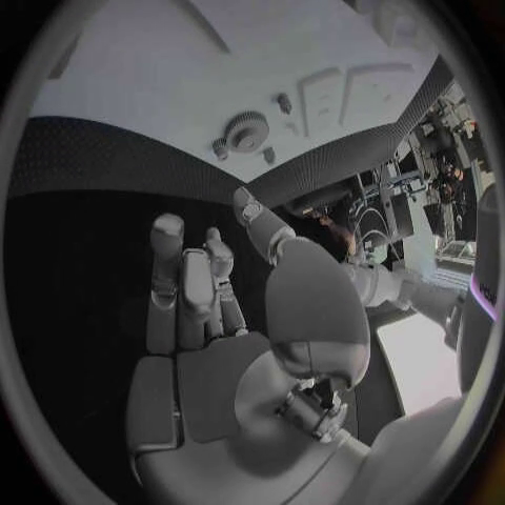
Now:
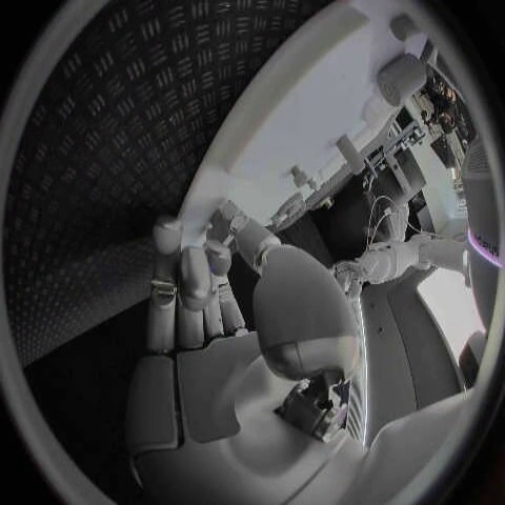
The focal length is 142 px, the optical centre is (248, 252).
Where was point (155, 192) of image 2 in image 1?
moved
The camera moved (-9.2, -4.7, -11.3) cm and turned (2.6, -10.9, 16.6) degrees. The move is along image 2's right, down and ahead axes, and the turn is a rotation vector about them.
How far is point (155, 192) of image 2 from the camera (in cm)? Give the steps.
Same point in image 1: it moved, so can't triangulate
Estimated depth ≈ 7.3 cm
